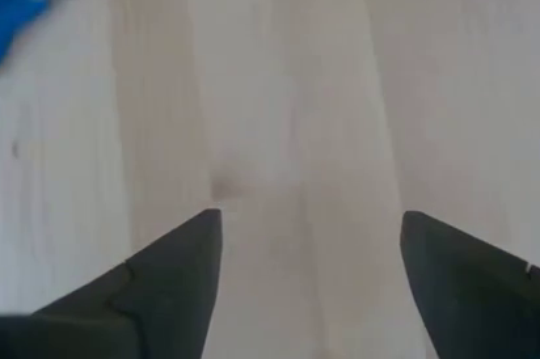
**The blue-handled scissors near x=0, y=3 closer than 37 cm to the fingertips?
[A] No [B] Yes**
B

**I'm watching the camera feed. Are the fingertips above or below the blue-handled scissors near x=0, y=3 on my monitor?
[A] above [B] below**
B

